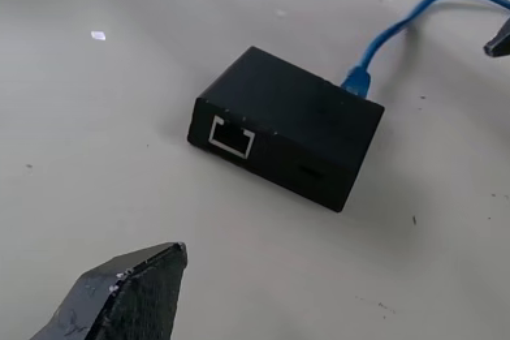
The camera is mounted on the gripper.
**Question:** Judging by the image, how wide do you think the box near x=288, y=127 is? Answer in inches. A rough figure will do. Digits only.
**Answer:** 2

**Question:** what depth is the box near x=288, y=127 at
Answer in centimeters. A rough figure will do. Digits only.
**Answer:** 16

